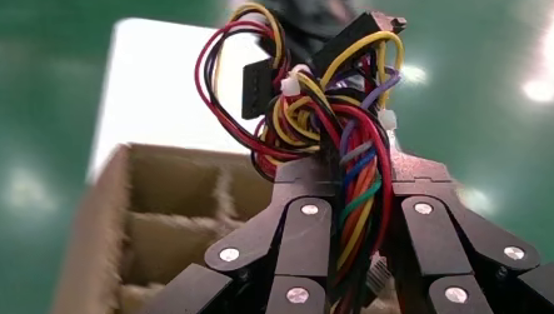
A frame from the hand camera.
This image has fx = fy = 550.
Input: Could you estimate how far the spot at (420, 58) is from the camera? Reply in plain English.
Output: The camera is separated from the spot at (420, 58) by 113 in.
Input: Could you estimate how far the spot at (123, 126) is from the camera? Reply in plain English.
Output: The camera is separated from the spot at (123, 126) by 39 in.
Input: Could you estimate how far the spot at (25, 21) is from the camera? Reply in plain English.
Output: The camera is separated from the spot at (25, 21) by 93 in.
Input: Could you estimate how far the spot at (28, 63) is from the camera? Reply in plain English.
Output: The camera is separated from the spot at (28, 63) by 86 in.
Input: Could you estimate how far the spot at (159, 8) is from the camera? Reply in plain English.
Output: The camera is separated from the spot at (159, 8) by 105 in.
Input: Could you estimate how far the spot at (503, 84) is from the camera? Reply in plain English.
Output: The camera is separated from the spot at (503, 84) by 113 in.
